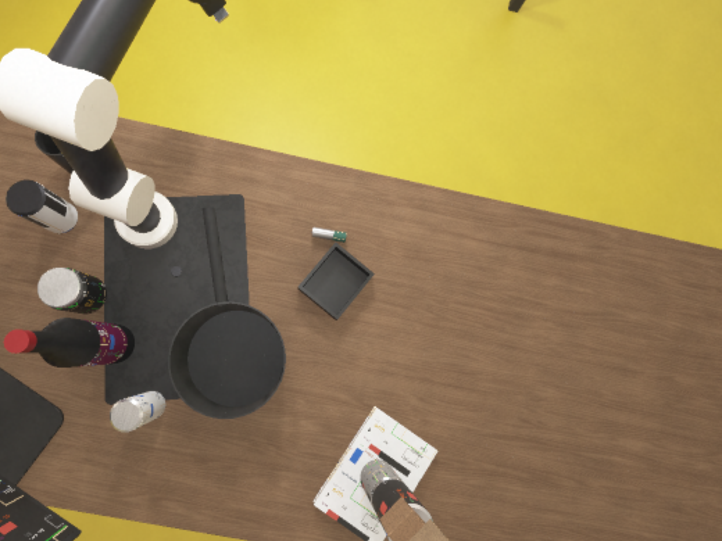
[request] Which lies at the greater depth: the can near (x=40, y=207) or the bottle near (x=74, y=343)?
[reply] The can is further away.
[request] camera to pixel (x=413, y=529) distance pls
[reply] It's 0.528 m away.
[request] Guess how far pixel (x=52, y=275) is from the lens.
[reply] That's 0.704 m.
[request] I need to know which is nearer the camera, pixel (x=281, y=154) or pixel (x=79, y=101).
[reply] It's pixel (x=79, y=101).
[request] How far away from the viewer does pixel (x=196, y=341) sit?
[reply] About 0.820 m.
[request] Estimate how far from the lens pixel (x=333, y=472) is.
[reply] Somewhere near 0.812 m.
